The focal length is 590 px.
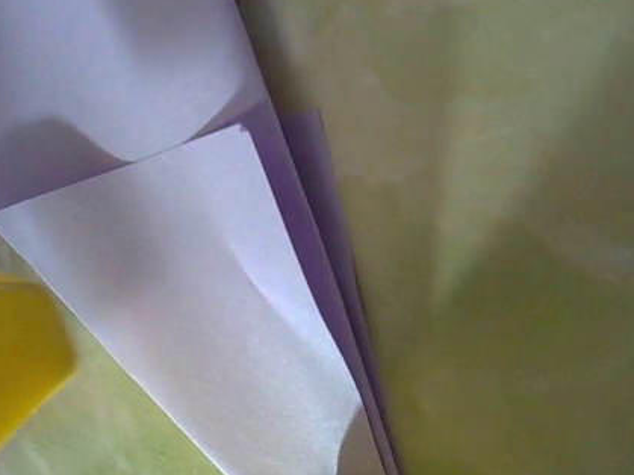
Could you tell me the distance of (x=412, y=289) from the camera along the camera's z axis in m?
0.069

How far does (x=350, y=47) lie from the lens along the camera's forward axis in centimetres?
6.6

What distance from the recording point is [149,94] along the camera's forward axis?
0.291 ft

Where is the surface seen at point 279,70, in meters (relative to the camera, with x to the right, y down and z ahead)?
(-0.005, -0.020, 0.073)

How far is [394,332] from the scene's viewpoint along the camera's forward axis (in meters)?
0.073

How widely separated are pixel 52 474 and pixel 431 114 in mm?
173

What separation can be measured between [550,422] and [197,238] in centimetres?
5.6

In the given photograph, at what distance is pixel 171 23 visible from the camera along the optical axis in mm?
81

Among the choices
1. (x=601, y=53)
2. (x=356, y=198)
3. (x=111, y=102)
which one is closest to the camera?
(x=601, y=53)

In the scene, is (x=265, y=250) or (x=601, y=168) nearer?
(x=601, y=168)

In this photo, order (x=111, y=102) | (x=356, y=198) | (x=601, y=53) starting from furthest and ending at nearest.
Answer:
(x=111, y=102)
(x=356, y=198)
(x=601, y=53)

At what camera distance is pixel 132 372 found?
11.9 cm

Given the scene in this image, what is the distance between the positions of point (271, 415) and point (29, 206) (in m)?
0.072

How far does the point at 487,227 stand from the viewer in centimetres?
6.1

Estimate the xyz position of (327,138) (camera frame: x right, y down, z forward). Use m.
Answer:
(0.001, -0.012, 0.071)

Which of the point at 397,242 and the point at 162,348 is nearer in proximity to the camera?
the point at 397,242

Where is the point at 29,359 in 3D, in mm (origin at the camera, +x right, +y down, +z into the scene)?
(-41, 17, 82)

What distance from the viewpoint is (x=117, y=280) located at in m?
0.111

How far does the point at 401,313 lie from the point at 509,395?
15mm

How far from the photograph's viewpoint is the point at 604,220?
5.4 cm

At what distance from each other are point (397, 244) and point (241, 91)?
0.092ft

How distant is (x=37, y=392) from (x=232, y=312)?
0.099ft
